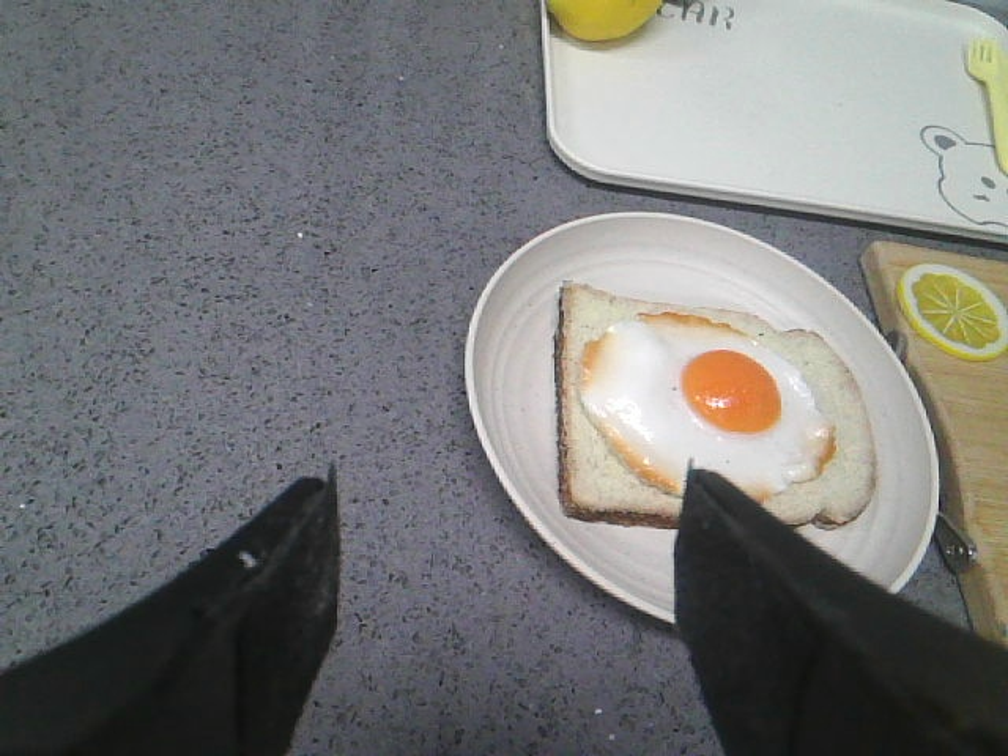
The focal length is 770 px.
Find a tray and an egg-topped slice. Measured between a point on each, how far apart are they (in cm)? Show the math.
Tray: at (841, 109), depth: about 50.9 cm
Egg-topped slice: at (681, 389), depth: about 31.2 cm
Difference in the image plane: about 22.7 cm
Depth difference = 50.9 - 31.2 = 19.7 cm
Straight-line distance = sqrt(difference in the image plane^2 + depth difference^2) = sqrt(22.7^2 + 19.7^2) = 30.1 cm
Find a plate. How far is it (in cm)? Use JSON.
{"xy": [649, 255], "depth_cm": 37.6}
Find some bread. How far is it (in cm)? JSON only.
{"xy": [600, 489], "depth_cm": 28.8}
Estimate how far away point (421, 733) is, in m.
0.244
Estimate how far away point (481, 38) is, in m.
0.471
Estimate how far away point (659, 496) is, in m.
0.291
